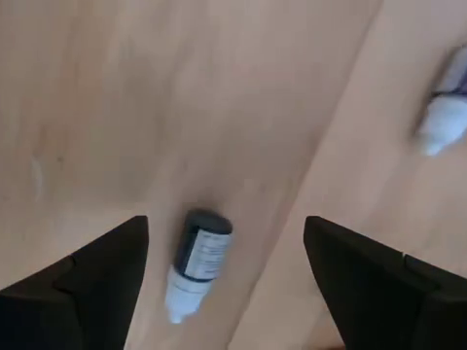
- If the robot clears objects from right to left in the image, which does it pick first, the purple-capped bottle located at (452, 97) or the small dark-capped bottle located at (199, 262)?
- The purple-capped bottle.
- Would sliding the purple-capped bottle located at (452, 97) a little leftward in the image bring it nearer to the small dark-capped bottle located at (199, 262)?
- Yes.
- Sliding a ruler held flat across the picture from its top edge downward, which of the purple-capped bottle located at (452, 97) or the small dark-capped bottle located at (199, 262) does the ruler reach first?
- The purple-capped bottle.
